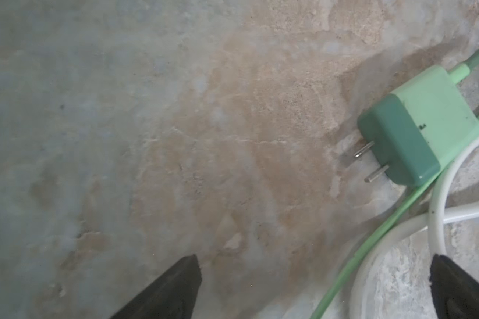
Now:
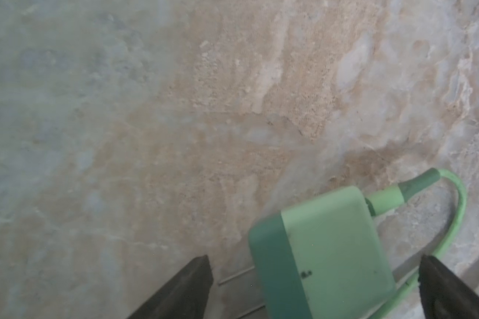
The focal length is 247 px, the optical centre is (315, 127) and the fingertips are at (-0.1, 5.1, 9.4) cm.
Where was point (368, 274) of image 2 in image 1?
[462, 120]
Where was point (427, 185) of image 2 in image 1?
out of view
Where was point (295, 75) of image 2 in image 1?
out of view
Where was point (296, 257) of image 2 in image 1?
[413, 116]
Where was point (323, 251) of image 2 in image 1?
[430, 110]
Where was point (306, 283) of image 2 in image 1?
[424, 132]
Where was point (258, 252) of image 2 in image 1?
[384, 119]
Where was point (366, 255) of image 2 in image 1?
[458, 108]
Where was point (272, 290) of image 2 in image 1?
[402, 141]
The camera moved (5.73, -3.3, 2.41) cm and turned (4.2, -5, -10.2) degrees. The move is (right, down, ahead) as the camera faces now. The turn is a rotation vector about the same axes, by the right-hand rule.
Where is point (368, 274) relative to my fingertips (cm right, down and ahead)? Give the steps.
In image 1: (462, 120)
Lens distortion: small
Without the rotation = (462, 120) rotated by (-4.2, 5, 10.2) degrees = (491, 168)
Disparity in x = 491 − 368 = 123 px
Pixels from centre = 491 − 315 = 176 px
Depth = (focal length × move right − pixels from centre × move ahead) / disparity = (247 × 5.73 − 176 × 2.41) / 123 = (1415.31 − 424.16) / 123 = 991.15 / 123 = 8.1 cm
Right of the camera ≈ 1.7 cm
Down from the camera ≈ 4.5 cm
From the fingertips = (right, down, depth) − fingertips = (1.7, 4.5, 8.1) − (-0.1, 5.1, 9.4) = (1.8, -0.6, -1.3) cm
If I closed now, would that point be between the fingertips? maybe
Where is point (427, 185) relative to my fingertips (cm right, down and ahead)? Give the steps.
In image 1: out of view, so can't triangulate
Estimated depth ≈ 11.9 cm
Right of the camera ≈ 5.4 cm
Down from the camera ≈ 2.6 cm
From the fingertips = (right, down, depth) − fingertips = (5.4, 2.6, 11.9) − (-0.1, 5.1, 9.4) = (5.5, -2.5, 2.5) cm
If I closed now, would that point be between the fingertips? no
